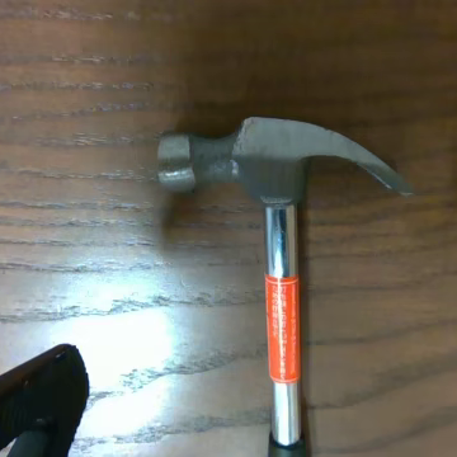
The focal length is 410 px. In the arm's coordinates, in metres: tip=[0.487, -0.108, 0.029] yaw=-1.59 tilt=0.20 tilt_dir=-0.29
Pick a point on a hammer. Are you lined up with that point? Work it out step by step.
Hammer: pixel (259, 158)
Going straight down, the gripper lands at: (266, 322)
Error right in the picture ~ -0.002 m
Error up in the picture ~ 0.048 m
Picture right, in the arm's axes = (cos(yaw), sin(yaw)) = (cos(-1.59), sin(-1.59)) = (-0.019, -1.000)
Picture up, in the arm's axes = (-sin(yaw), cos(yaw)) = (1.000, -0.019)
Move = error right * picture right + error up * picture up = -0.002 * (-0.019, -1.000) + 0.048 * (1.000, -0.019) = (0.048, 0.001) m
New position = tip + move = (0.487, -0.108) + (0.048, 0.001) = (0.535, -0.107) m
Length of the move = sqrt(0.048**2 + 0.001**2) = 0.048 m
Lined up (within 0.02 m)? 0.048 >= 0.02, so no
